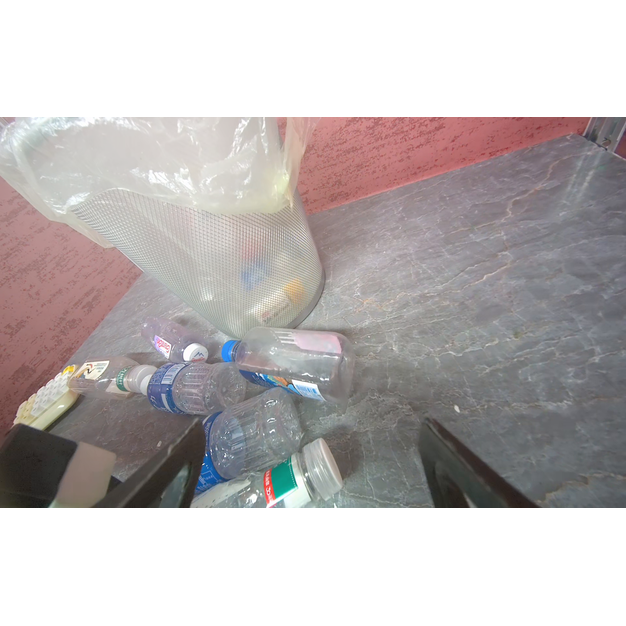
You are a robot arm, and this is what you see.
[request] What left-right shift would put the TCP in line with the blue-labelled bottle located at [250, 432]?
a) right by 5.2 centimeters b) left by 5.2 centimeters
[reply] b)
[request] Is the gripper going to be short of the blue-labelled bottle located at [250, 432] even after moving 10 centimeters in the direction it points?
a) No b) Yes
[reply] a)
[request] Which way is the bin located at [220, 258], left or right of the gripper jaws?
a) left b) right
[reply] a)
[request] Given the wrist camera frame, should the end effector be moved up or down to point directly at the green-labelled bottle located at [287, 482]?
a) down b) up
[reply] a)
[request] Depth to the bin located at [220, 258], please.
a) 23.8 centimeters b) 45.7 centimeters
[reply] a)
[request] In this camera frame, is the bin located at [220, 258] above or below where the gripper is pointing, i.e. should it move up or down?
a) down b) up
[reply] b)
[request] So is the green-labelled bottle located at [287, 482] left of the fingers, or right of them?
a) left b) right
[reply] a)
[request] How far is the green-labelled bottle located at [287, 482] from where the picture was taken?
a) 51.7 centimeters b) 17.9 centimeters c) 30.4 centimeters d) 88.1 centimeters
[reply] b)
